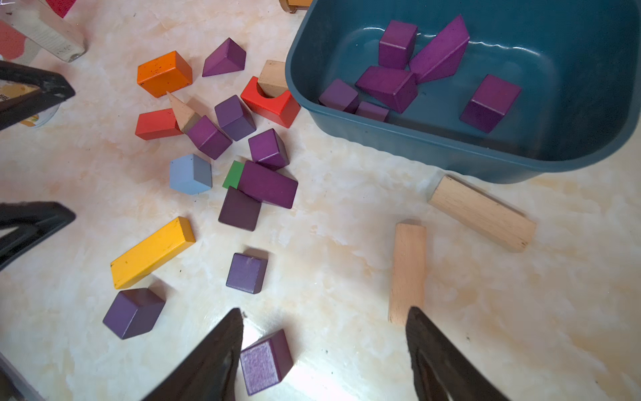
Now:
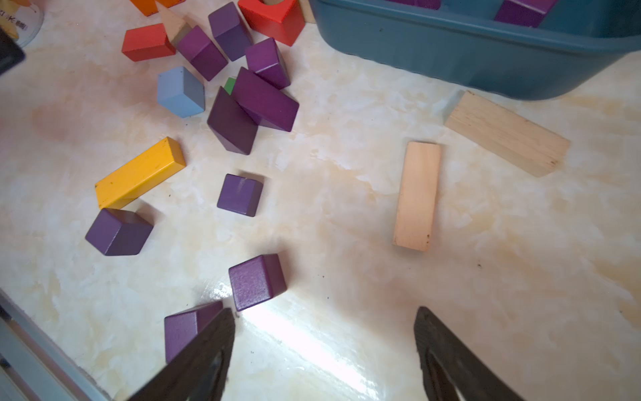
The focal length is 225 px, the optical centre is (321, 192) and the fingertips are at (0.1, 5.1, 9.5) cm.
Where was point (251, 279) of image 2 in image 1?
[260, 363]
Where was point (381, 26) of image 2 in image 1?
[367, 130]
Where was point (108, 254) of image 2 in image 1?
[125, 337]
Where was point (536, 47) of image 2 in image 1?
[496, 161]
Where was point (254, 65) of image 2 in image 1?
[257, 155]
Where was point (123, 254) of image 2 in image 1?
[138, 334]
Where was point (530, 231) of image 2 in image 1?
[511, 304]
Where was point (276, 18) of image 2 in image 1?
[275, 111]
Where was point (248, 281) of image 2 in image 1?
[258, 365]
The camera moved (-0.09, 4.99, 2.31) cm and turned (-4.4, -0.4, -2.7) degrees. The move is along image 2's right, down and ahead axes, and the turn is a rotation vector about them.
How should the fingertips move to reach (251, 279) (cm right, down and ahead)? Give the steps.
In image 1: (260, 363)
Lens distortion: small, but non-square pixels can throw off triangulation
Estimated depth: about 16.2 cm
Right of the camera: about -5.1 cm
Down from the camera: about 5.8 cm
From the fingertips = (right, down, depth) - fingertips = (-5.1, 5.8, 16.2) - (0.1, 5.1, 9.5) = (-5.2, 0.7, 6.7) cm
Is that point where the fingertips would close? no
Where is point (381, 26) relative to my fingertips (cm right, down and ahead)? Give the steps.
In image 1: (367, 130)
Lens distortion: small, but non-square pixels can throw off triangulation
Estimated depth: about 16.2 cm
Right of the camera: about 4.3 cm
Down from the camera: about -11.1 cm
From the fingertips = (right, down, depth) - fingertips = (4.3, -11.1, 16.2) - (0.1, 5.1, 9.5) = (4.2, -16.2, 6.7) cm
Is that point where the fingertips would close? no
